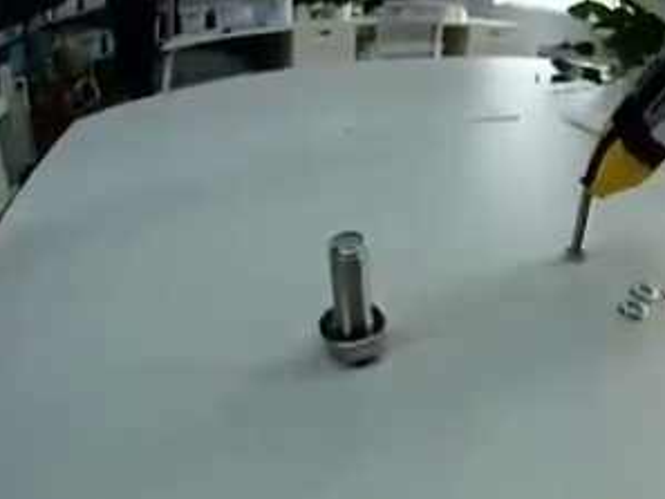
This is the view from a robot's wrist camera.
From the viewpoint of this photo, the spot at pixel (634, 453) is 0.175 metres away.
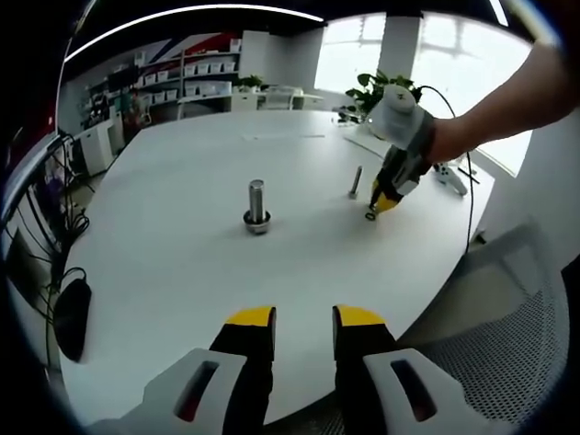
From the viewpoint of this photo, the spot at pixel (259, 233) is 0.255 metres away.
